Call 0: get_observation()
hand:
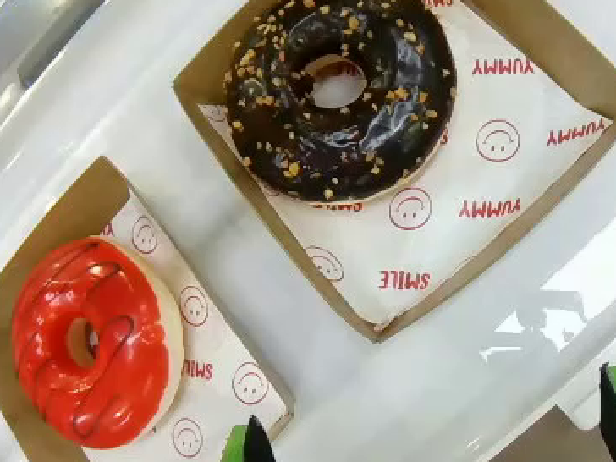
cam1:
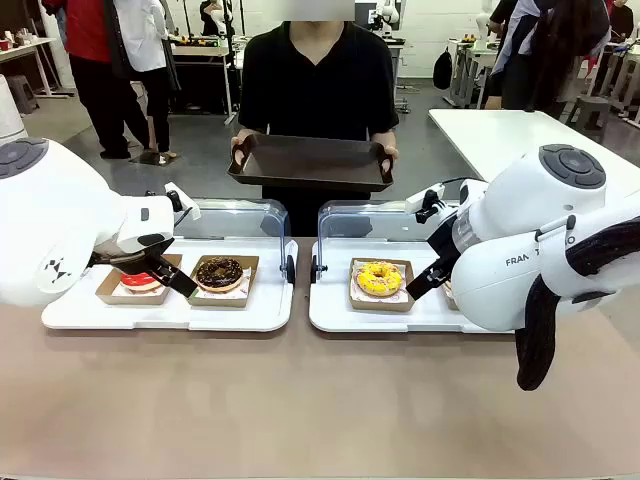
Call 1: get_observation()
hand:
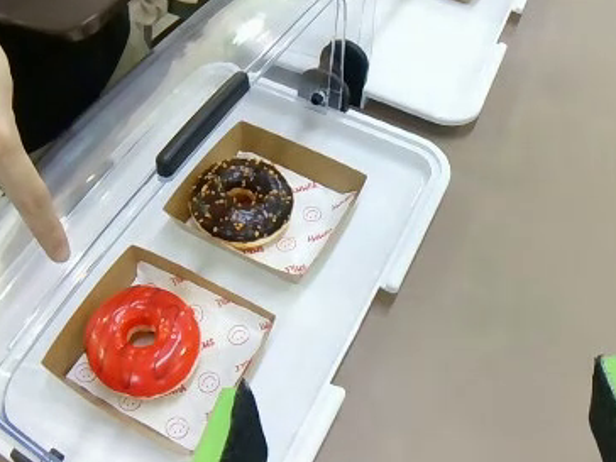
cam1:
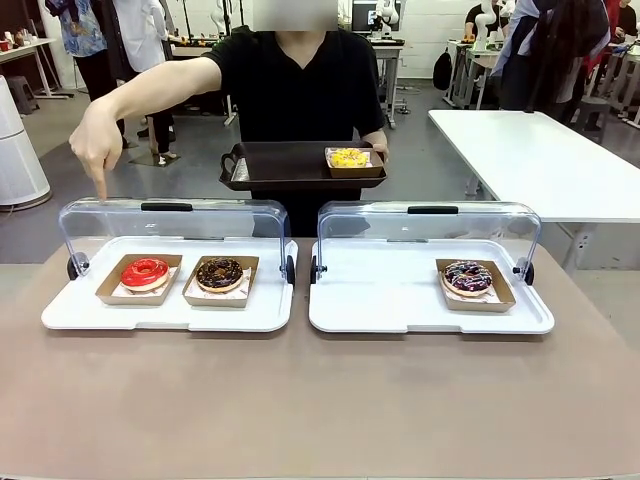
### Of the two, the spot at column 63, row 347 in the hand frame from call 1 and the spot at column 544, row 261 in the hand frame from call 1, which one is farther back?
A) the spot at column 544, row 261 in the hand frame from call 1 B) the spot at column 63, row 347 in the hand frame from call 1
A)

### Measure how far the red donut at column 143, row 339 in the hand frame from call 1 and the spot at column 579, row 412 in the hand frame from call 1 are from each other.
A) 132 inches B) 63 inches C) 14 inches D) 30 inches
C)

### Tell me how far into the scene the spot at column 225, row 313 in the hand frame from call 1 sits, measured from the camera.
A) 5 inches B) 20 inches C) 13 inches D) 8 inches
B)

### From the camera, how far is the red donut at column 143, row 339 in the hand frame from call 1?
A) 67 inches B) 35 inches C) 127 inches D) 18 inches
D)

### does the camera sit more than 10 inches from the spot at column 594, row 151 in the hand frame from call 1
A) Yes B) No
A)

